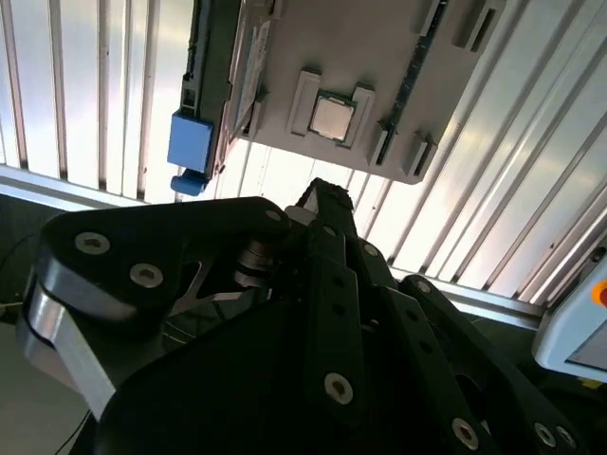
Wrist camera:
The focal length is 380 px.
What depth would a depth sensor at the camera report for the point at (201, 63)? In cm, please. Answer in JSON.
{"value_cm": 17.7}

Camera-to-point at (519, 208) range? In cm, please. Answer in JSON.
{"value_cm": 38.0}

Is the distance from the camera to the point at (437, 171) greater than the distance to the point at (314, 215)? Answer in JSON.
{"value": true}

